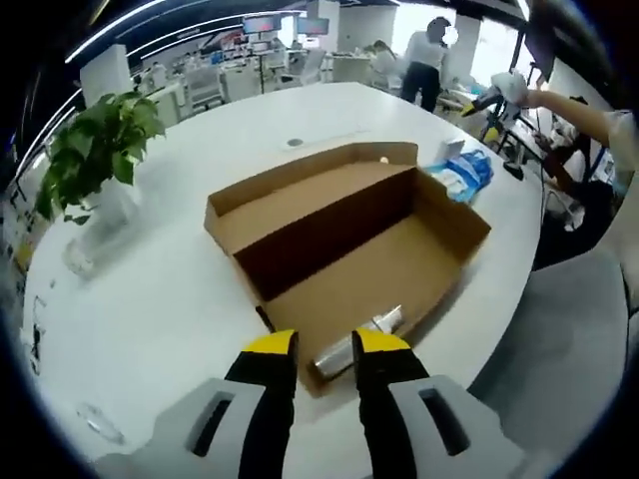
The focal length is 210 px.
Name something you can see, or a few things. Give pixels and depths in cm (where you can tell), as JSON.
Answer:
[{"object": "white table", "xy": [160, 299], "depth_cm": 24.0}, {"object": "potted plant", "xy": [85, 160]}, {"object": "silvery bottle", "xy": [337, 357], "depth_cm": 19.1}, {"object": "open shoe box", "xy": [349, 236], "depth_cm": 30.1}, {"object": "blue soft pack", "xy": [461, 172], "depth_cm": 40.3}]

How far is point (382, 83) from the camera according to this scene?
7.910 feet

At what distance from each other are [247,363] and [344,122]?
662mm

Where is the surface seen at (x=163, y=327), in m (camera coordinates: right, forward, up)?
(-0.238, 0.215, -0.132)

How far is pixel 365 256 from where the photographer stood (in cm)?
29.8

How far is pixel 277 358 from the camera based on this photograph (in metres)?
0.078

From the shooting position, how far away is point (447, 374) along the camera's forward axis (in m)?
0.196

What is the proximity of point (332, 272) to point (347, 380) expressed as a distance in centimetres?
14.3

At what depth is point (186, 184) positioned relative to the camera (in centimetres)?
39.8

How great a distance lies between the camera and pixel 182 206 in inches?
14.03

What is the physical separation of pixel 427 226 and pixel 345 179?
0.523 feet

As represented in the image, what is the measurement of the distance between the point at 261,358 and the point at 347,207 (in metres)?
0.211

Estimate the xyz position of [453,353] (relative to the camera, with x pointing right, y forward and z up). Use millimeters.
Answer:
(169, 212, -156)

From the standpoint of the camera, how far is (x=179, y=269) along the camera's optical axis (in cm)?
27.4

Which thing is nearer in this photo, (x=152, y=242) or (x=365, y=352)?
(x=365, y=352)

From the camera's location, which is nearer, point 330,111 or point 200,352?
point 200,352

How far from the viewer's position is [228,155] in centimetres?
46.3

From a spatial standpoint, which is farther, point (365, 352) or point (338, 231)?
point (338, 231)
